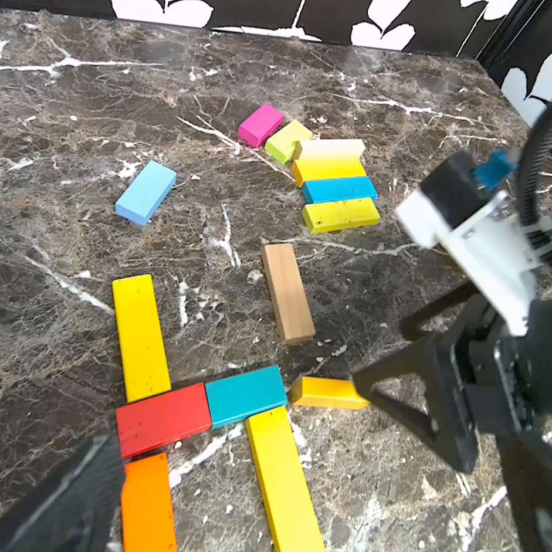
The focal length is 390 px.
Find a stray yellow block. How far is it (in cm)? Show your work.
Location: (295, 531)
Endpoints: (262, 494), (305, 482)
Size in the image = sqrt((305 - 262)**2 + (494 - 482)**2) = 45 px
Physical size ~ 3.1 cm
Depth = focal length * physical size / size in the image = 390 * 3.1 / 45 = 26.9 cm
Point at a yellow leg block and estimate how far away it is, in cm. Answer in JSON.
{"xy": [354, 213], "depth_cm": 44.9}
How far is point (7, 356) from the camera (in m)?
0.277
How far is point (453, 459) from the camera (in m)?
0.205
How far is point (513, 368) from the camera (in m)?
0.200
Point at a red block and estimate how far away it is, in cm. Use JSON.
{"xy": [158, 420], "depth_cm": 27.4}
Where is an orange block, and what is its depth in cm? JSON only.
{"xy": [146, 494], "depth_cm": 25.0}
